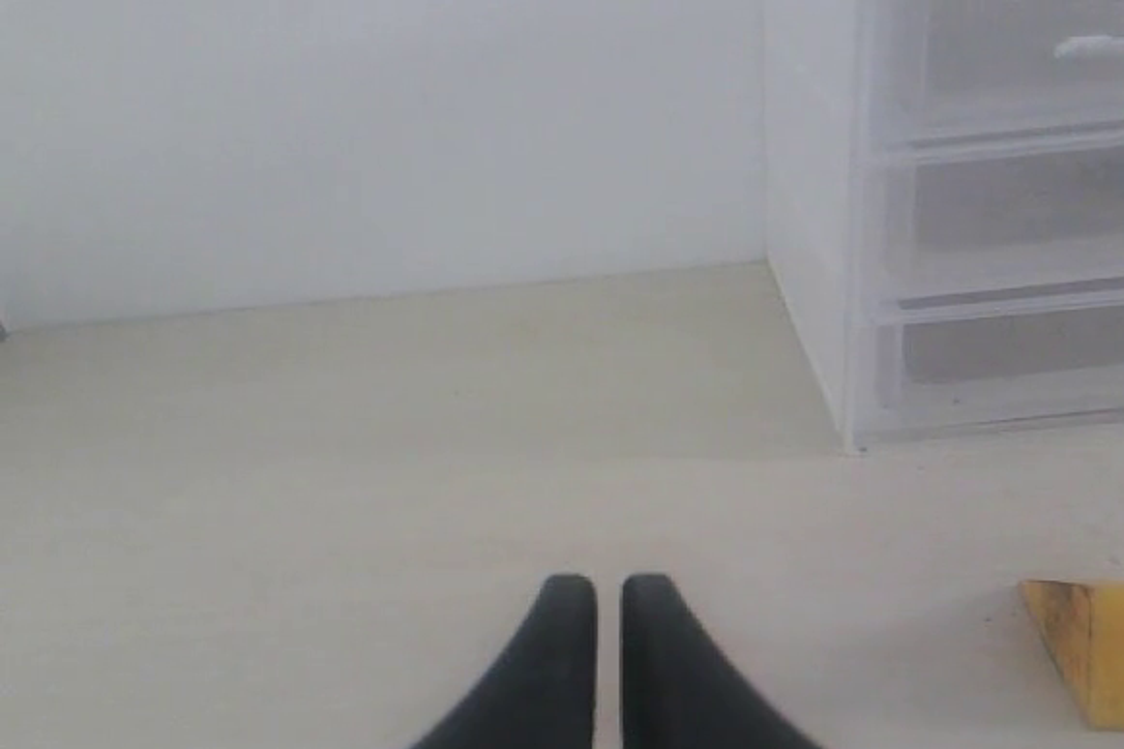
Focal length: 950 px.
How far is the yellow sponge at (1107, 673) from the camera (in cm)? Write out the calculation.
Physical span ≈ 5.0 cm
Edges: (1106, 727), (1111, 584)
Span in the image = √((1111 − 1106)² + (727 − 584)²) = 143 px
Depth = focal length × physical span / span in the image = 950 × 5.0 / 143 = 33.2 cm
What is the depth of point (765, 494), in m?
0.452
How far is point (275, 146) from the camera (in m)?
0.638
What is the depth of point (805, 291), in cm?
54.2
